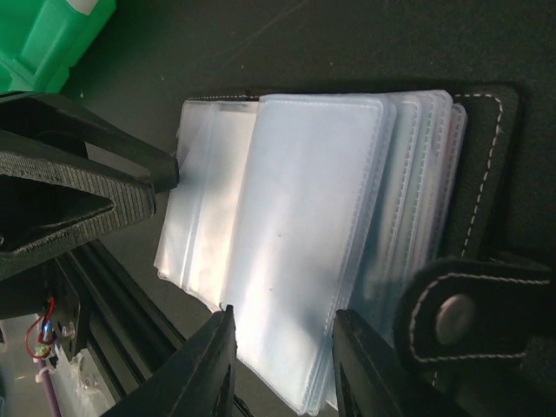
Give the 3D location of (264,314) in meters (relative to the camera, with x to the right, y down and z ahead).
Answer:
(-0.003, 0.036, 0.118)

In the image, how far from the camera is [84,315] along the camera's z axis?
0.290m

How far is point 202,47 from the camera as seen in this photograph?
0.181 meters

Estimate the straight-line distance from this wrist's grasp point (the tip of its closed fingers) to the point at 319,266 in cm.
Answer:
2.1

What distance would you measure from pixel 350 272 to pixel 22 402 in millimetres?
603

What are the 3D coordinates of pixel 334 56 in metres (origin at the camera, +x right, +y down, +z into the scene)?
(0.022, -0.056, 0.123)

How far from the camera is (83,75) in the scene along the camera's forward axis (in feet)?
1.033

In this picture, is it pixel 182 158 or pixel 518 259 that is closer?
pixel 518 259

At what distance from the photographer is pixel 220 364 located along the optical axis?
0.076 metres

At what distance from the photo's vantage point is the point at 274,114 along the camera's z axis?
4.67 inches

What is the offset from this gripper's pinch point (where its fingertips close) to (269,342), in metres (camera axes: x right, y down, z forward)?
(-0.004, 0.012, 0.020)

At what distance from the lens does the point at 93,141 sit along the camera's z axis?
16.7 cm

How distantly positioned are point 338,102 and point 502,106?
0.140ft

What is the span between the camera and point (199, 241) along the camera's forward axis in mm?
162

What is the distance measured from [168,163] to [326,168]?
95 mm

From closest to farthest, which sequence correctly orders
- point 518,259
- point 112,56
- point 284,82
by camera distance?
point 518,259 < point 284,82 < point 112,56

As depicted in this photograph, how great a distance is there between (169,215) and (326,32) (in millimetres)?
117

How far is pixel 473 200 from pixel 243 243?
0.077 metres

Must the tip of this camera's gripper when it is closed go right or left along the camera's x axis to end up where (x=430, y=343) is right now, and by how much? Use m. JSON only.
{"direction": "right", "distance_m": 0.030}

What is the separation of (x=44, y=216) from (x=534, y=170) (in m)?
0.193

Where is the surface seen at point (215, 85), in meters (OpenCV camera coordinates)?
(-0.030, -0.063, 0.172)

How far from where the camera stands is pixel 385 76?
109mm

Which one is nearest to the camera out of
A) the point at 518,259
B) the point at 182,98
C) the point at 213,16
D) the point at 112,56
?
the point at 518,259

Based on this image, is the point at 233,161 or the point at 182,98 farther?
the point at 182,98

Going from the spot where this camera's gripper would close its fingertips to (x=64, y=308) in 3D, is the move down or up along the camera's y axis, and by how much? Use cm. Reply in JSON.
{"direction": "down", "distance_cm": 5.8}

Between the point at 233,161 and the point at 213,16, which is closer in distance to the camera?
the point at 233,161

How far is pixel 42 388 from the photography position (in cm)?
40.6
